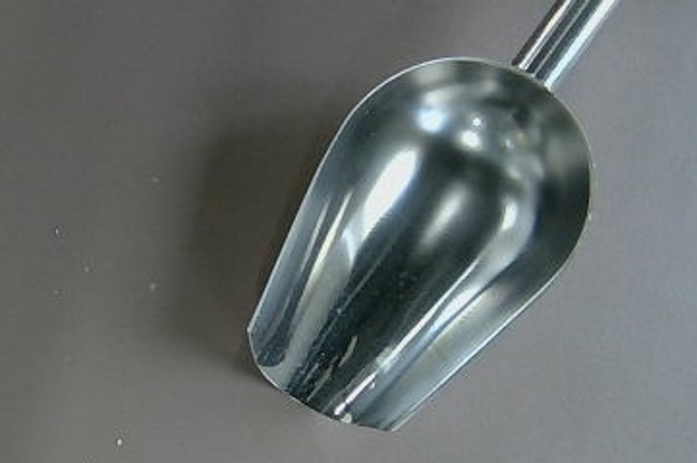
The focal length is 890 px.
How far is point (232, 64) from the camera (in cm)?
35.4
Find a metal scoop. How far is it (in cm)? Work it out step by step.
Pixel: (433, 242)
Endpoints: (394, 75), (589, 173)
Size in the image = √((589 - 394)² + (173 - 75)²) = 218 px
Physical size ≈ 7.8 cm
Depth = focal length · physical size / size in the image = 890 · 7.8 / 218 = 31.8 cm
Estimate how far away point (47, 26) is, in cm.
34.9
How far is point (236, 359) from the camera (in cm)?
35.7
